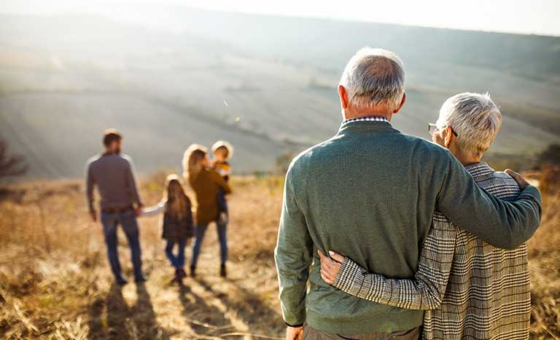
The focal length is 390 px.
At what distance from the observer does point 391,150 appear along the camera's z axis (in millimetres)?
1295

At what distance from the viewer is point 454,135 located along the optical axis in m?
1.57

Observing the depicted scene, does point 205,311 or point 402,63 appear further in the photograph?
point 205,311

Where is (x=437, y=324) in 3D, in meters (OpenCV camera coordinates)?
(0.61, 0.60, 1.51)

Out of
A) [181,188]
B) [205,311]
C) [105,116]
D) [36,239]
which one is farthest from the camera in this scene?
[105,116]

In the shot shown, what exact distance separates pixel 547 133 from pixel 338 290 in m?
12.2

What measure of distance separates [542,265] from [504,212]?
3.47 metres

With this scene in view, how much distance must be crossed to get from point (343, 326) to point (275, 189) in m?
5.52

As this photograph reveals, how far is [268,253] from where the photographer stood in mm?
5262

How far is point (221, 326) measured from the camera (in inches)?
139

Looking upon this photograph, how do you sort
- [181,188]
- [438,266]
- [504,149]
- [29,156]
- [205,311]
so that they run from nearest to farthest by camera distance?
1. [438,266]
2. [205,311]
3. [181,188]
4. [504,149]
5. [29,156]

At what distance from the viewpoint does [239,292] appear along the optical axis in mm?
4281

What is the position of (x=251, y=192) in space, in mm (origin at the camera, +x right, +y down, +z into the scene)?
(-588, 473, 8133)

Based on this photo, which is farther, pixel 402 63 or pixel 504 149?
pixel 504 149

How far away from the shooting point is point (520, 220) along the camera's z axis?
138 centimetres

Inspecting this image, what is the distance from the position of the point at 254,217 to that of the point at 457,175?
492 centimetres

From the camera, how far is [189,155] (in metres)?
4.45

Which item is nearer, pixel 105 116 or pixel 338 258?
pixel 338 258

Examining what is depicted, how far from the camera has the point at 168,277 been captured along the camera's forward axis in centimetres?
491

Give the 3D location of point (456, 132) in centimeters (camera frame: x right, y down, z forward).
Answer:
(71, -15, 156)

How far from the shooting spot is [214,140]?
27.0 metres

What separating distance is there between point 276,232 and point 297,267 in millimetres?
3941

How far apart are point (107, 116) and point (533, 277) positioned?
3088cm
